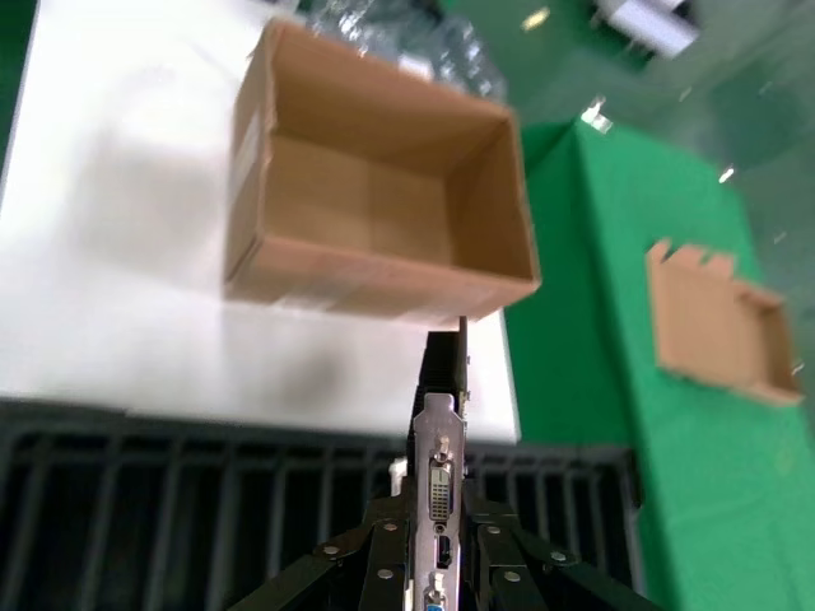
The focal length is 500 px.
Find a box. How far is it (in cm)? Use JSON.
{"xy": [377, 197], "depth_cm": 67.5}
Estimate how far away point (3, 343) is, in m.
0.429
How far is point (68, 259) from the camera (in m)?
0.475
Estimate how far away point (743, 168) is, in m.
3.243
